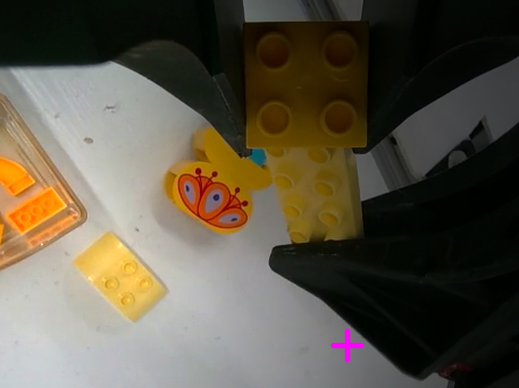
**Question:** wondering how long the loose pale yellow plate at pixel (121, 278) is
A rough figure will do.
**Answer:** 6 centimeters.

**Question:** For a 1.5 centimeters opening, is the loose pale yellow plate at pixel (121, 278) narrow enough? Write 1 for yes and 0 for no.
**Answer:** 0

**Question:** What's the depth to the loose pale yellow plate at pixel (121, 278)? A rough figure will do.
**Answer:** 30 centimeters.

